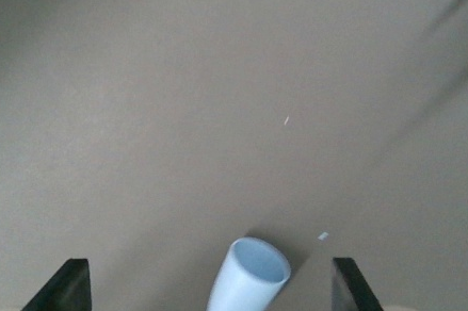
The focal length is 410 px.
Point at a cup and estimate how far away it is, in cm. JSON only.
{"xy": [254, 272], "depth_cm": 51.3}
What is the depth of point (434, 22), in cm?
46.4
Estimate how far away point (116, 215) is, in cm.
55.7
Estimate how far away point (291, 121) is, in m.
0.51
